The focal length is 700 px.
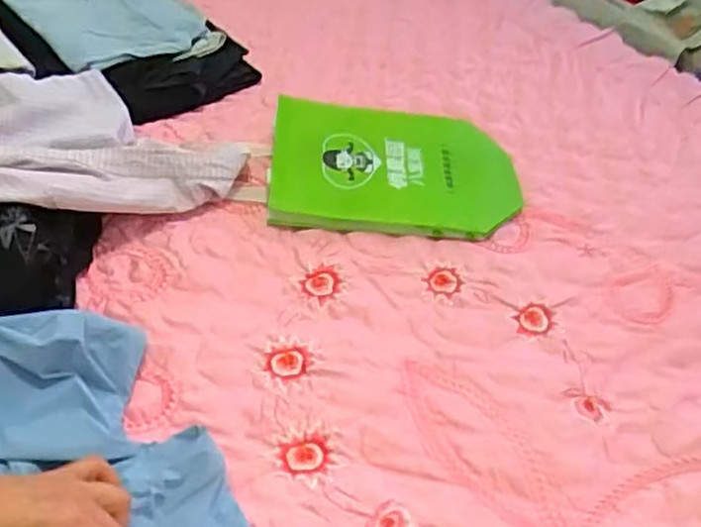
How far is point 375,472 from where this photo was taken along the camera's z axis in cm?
61.2

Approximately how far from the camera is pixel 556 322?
2.534 feet

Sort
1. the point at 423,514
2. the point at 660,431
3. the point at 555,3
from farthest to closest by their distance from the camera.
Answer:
the point at 555,3 > the point at 660,431 > the point at 423,514

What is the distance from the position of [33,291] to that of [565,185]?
70.4 centimetres

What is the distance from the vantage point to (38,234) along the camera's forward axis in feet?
2.218

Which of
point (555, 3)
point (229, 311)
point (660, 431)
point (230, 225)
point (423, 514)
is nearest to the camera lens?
point (423, 514)

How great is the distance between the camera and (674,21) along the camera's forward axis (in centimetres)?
166.9

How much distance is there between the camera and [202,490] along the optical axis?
55.7 cm

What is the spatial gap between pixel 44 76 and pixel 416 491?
70.3cm

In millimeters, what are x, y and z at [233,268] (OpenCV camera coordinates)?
(-133, 6, 797)

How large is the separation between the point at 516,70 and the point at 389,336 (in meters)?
0.677

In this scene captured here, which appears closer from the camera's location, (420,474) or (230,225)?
(420,474)

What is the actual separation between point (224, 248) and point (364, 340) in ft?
0.677

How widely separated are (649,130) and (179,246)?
0.753m

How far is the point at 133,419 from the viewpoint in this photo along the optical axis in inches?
25.29

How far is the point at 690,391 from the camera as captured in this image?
2.350ft

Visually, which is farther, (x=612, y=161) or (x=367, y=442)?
(x=612, y=161)

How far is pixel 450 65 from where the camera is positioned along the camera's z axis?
1230mm

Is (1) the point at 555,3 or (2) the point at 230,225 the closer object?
(2) the point at 230,225

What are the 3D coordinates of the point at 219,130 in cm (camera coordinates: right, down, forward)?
(-18.7, -19.0, 100.1)

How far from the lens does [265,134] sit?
1022 mm

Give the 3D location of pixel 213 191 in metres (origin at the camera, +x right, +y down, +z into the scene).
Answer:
(-0.166, -0.087, 0.851)

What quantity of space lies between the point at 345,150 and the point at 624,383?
0.442 metres
